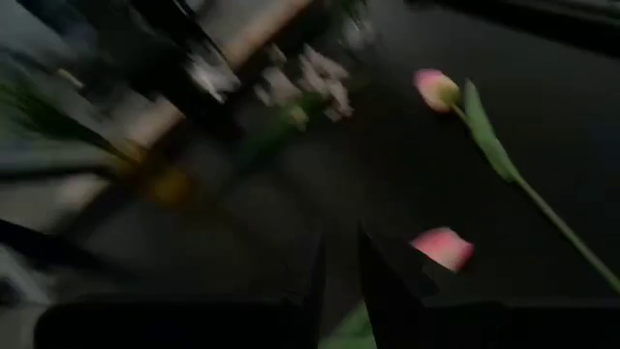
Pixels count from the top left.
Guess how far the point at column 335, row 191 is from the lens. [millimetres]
Roughly 336 millimetres
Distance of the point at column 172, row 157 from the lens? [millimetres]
Roughly 534 millimetres
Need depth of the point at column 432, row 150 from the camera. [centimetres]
Roughly 30.6 centimetres
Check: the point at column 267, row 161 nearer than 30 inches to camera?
Yes
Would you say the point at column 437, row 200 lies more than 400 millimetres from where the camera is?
No
